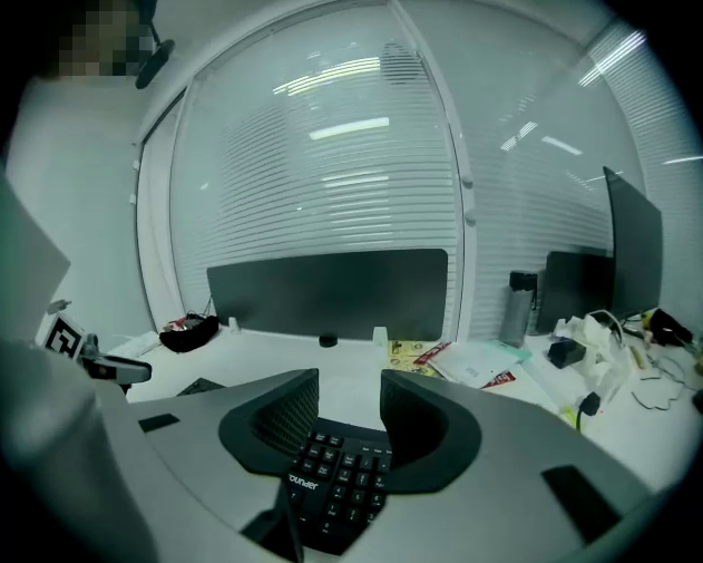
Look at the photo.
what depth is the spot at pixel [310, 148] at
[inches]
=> 16.0 in
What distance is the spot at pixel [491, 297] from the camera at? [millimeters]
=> 358 mm
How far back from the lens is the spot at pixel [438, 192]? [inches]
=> 13.9 in
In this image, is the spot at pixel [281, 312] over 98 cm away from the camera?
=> nope
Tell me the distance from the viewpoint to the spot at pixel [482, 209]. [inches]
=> 13.0 in
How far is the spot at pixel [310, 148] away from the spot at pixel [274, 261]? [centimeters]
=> 33.8 cm
